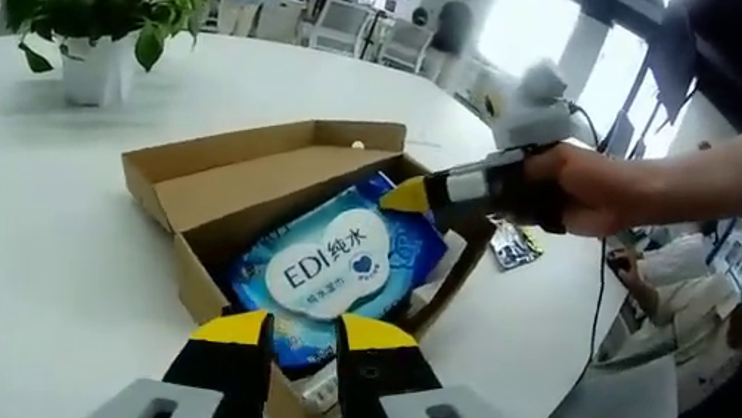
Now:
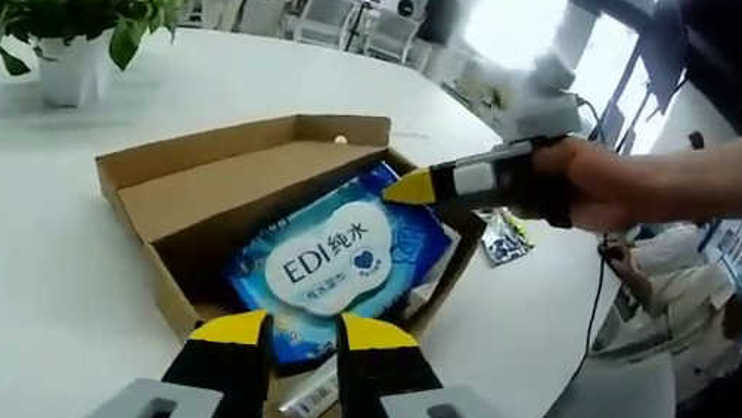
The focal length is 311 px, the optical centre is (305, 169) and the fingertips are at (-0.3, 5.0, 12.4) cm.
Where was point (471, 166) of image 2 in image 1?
[465, 174]
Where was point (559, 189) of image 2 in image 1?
[552, 196]
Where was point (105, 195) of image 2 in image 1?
[131, 190]
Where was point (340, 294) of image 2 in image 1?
[339, 298]
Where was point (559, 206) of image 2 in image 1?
[553, 212]
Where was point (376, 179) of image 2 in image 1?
[374, 187]
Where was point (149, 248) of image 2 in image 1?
[180, 239]
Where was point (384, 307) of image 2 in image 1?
[384, 310]
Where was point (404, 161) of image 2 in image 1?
[420, 167]
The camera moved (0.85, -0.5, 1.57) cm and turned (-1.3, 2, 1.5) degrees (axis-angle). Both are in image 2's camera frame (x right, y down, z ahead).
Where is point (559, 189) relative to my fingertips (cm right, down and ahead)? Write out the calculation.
Match in image 1: (552, 196)
Lens distortion: too large to triangulate
Estimated depth ≈ 17.3 cm
Right of the camera ≈ 18.8 cm
Down from the camera ≈ 1.5 cm
Offset = (right, down, depth) - fingertips = (18.8, 1.5, 17.3) - (-0.3, 5.0, 12.4) = (19.1, -3.5, 4.9) cm
Would the fingertips close on that exact spot? no
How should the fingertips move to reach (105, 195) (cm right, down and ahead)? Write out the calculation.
Match in image 1: (131, 190)
Lens distortion: too large to triangulate
Estimated depth ≈ 27.5 cm
Right of the camera ≈ -20.8 cm
Down from the camera ≈ 2.7 cm
Offset = (right, down, depth) - fingertips = (-20.8, 2.7, 27.5) - (-0.3, 5.0, 12.4) = (-20.5, -2.3, 15.1) cm
Would the fingertips close on that exact spot? no
